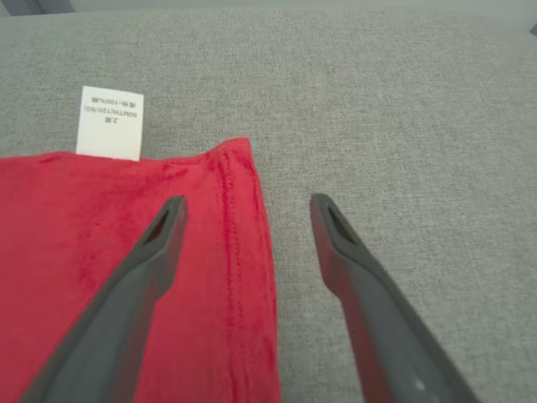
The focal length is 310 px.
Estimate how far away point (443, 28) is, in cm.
22.9
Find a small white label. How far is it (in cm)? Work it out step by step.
Pixel: (113, 107)
Opposite edges: (107, 156), (114, 90)
Apparent span = sqrt((114 - 107)**2 + (156 - 90)**2) = 66 px
Actual span ~ 3.0 cm
Depth = focal length * actual span / apparent span = 310 * 3.0 / 66 = 14.1 cm
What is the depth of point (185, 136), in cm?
16.7
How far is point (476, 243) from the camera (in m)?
0.147
